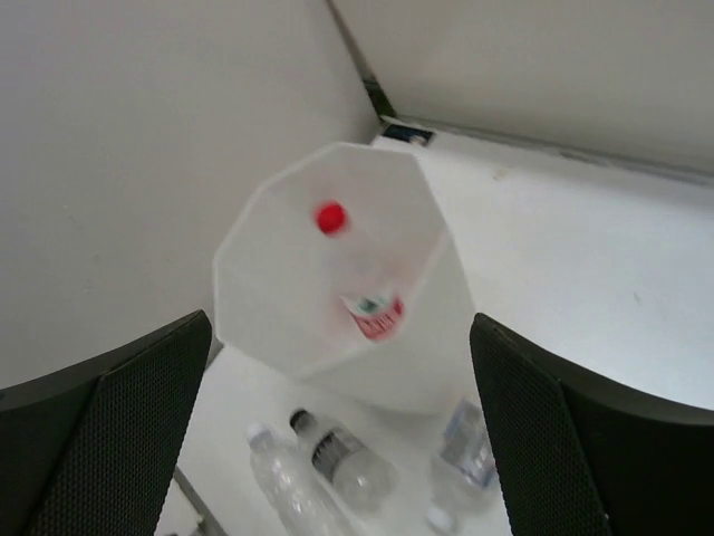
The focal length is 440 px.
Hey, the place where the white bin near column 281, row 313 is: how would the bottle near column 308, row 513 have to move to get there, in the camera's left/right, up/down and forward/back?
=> 22mm left, 239mm up, 47mm back
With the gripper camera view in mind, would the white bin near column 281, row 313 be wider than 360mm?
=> no
